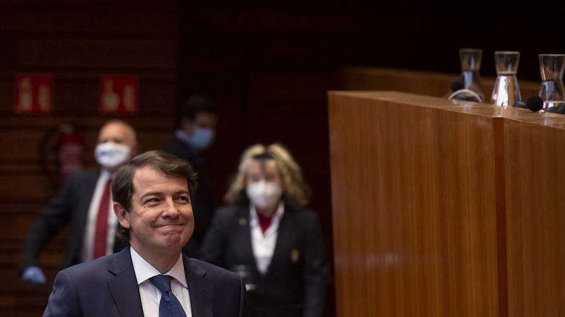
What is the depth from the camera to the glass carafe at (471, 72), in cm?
810.9
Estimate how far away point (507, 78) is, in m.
7.152
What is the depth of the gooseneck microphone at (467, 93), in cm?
771.9
